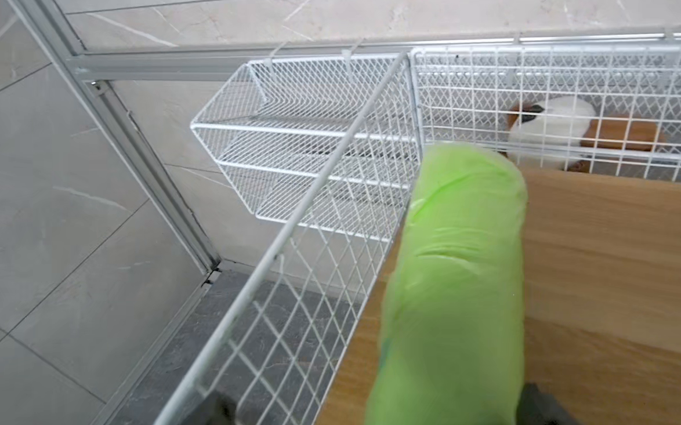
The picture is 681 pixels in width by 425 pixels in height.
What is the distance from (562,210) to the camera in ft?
0.627

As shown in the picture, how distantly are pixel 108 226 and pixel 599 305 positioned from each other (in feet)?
2.438

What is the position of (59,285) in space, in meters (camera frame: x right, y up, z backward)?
(-0.425, -0.101, -0.662)

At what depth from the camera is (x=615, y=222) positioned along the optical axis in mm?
178

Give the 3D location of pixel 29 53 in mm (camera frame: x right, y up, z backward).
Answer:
(-422, 207, -576)

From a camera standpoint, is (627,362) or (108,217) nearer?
(627,362)

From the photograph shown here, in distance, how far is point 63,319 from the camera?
674 mm

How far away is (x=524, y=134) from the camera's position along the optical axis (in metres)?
0.259

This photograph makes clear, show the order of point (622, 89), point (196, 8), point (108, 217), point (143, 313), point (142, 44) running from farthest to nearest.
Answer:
point (143, 313) > point (108, 217) > point (142, 44) > point (196, 8) > point (622, 89)

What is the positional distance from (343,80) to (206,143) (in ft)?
0.486

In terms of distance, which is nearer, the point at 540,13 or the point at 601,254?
the point at 601,254

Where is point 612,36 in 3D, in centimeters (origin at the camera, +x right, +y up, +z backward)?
(21.3, 12.9, -27.4)

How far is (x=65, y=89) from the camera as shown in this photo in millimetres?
620

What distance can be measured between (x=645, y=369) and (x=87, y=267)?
2.496 ft

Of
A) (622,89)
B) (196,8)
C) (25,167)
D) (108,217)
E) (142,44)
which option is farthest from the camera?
(108,217)

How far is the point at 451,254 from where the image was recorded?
0.122 meters

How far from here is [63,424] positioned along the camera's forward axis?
2.296 ft

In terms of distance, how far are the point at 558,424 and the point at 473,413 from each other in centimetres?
2.4

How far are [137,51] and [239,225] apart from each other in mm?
317

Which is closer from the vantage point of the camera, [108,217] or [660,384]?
[660,384]

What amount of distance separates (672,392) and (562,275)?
54 mm

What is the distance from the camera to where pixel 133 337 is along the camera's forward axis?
2.566 feet

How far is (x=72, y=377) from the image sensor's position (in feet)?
2.303
